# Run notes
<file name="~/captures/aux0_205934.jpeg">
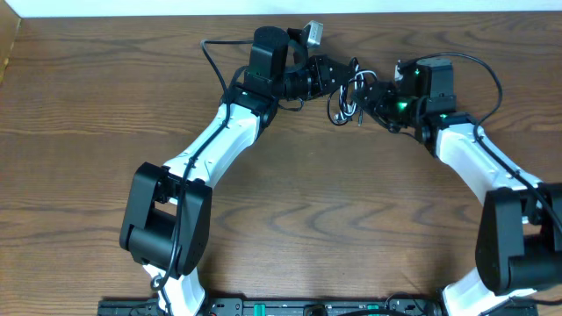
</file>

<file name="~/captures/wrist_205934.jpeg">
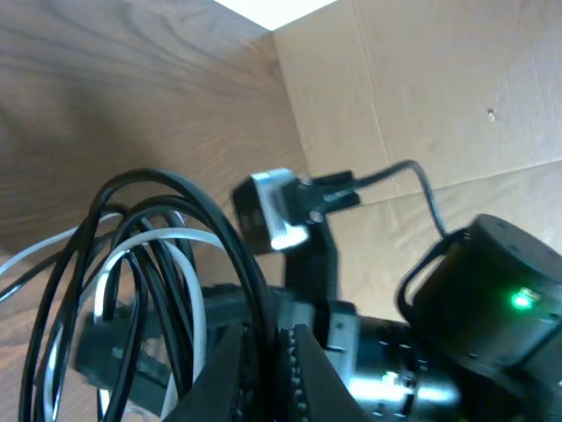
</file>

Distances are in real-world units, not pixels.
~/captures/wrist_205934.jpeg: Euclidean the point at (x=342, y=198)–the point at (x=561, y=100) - 66.6 centimeters
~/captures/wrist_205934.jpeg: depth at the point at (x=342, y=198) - 19.8 centimeters
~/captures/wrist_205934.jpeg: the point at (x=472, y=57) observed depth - 68.7 centimeters
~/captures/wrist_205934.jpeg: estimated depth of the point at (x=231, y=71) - 60.0 centimeters
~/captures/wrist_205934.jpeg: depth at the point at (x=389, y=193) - 79.8 centimeters
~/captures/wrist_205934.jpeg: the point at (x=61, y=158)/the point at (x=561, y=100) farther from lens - the point at (x=561, y=100)
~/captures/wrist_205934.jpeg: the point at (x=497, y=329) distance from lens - 16.5 centimeters
